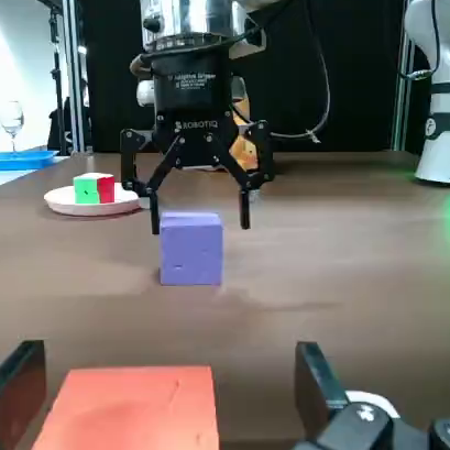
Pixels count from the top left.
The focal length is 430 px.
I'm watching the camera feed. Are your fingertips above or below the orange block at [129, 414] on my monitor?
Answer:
above
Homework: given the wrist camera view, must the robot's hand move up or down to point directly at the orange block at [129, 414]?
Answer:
down
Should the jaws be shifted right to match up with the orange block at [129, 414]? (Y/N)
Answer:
N
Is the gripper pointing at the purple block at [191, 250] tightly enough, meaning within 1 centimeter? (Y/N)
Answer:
N
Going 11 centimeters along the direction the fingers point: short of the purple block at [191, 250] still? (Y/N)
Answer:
Y
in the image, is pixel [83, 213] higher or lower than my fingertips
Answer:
higher
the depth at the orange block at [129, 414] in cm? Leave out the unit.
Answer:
16
